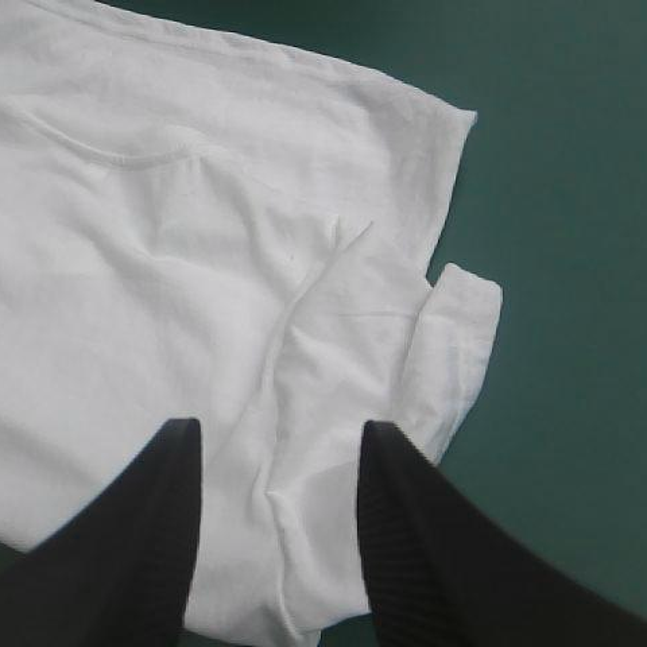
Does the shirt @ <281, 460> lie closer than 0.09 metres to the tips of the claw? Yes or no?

No

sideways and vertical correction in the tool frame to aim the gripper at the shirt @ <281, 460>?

Right 0.003 metres / down 0.123 metres

